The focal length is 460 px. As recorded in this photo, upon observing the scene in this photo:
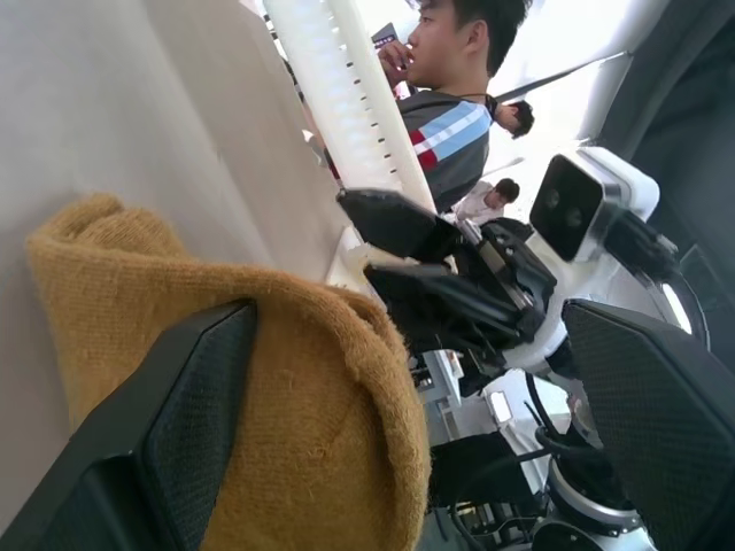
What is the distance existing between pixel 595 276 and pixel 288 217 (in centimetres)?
22.8

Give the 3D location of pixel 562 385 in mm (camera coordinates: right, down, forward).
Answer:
(115, 63, 267)

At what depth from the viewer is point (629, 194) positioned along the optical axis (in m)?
0.182

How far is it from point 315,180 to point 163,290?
0.415 metres

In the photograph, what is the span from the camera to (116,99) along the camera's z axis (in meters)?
0.194

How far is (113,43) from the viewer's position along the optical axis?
209mm

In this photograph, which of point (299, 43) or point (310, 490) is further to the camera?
point (299, 43)

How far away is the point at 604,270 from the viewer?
0.201 m

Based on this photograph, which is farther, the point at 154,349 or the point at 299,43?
the point at 299,43

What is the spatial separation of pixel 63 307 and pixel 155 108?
0.154m

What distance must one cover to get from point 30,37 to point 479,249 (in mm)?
198

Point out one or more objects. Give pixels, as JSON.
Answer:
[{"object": "person", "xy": [455, 103]}]

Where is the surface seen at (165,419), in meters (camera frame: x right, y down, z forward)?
(-0.027, 0.019, 0.061)

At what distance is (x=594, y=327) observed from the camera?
0.288ft

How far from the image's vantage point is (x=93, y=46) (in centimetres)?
19.3

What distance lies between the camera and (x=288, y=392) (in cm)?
9.8

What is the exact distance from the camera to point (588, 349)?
0.090 m

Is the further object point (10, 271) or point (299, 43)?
point (299, 43)
